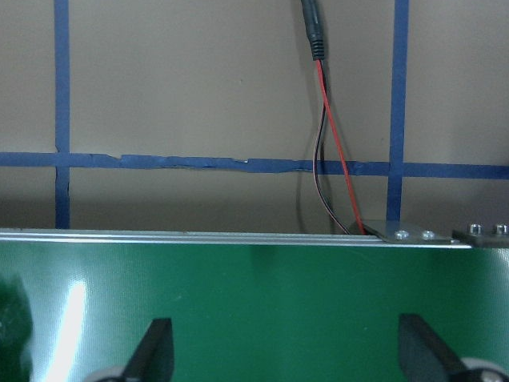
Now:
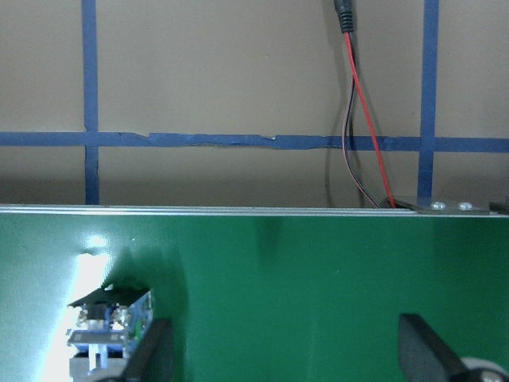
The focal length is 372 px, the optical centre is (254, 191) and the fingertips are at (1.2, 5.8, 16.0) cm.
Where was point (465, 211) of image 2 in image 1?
[427, 240]
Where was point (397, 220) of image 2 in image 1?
[368, 249]
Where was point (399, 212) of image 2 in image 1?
[369, 240]
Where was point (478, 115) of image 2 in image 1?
[447, 142]
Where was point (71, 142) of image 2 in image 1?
[41, 162]
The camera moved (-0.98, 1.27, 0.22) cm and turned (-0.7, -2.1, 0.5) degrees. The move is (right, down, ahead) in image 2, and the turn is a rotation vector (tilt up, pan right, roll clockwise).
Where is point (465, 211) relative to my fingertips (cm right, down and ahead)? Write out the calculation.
In image 1: (427, 240)
Lens distortion: small
With the camera's turn undone = (427, 240) rotated by (0.7, 2.1, -0.5) degrees = (444, 235)
Shift in y = 235 - 211 = 24 px
Pixels from centre = 235 - 191 = 44 px
Depth = (focal length × move down - pixels from centre × move ahead) / shift = (372 × 1.27 - 44 × 0.22) / 24 = (472.44 - 9.68) / 24 = 462.76 / 24 = 19.3 cm
Right of the camera = (x - centre x) × depth / focal length = (465 - 254) × 19.3 / 372 = 10.9 cm
Down from the camera = (y - centre y) × depth / focal length = (211 - 191) × 19.3 / 372 = 1.0 cm
From the fingertips = (right, down, depth) - fingertips = (10.9, 1.0, 19.3) - (1.2, 5.8, 16.0) = (9.7, -4.8, 3.3) cm
Between the fingers? no
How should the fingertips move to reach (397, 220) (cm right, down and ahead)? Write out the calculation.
In image 1: (368, 249)
Lens distortion: small
With the camera's turn undone = (368, 249) rotated by (0.7, 2.1, -0.5) degrees = (383, 244)
Shift in y = 244 - 220 = 24 px
Pixels from centre = 244 - 191 = 53 px
Depth = (focal length × move down - pixels from centre × move ahead) / shift = (372 × 1.27 - 53 × 0.22) / 24 = (472.44 - 11.66) / 24 = 460.78 / 24 = 19.2 cm
Right of the camera = (x - centre x) × depth / focal length = (397 - 254) × 19.2 / 372 = 7.4 cm
Down from the camera = (y - centre y) × depth / focal length = (220 - 191) × 19.2 / 372 = 1.5 cm
From the fingertips = (right, down, depth) - fingertips = (7.4, 1.5, 19.2) - (1.2, 5.8, 16.0) = (6.2, -4.3, 3.2) cm
Between the fingers? no
